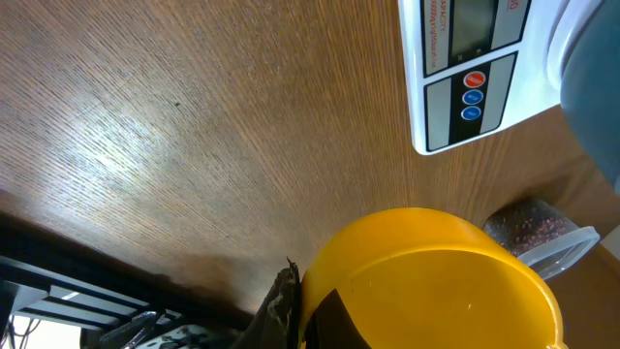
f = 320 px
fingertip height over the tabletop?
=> Approx. 4.6 inches.
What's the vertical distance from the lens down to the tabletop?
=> Approx. 6.0 inches.
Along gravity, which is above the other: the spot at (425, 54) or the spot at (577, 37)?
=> The spot at (577, 37).
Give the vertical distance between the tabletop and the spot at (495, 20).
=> Approx. 0.8 inches.
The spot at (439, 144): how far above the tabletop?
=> Approx. 0.6 inches.
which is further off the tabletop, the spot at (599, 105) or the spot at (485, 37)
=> The spot at (599, 105).
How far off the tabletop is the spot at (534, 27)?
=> Approx. 0.9 inches.
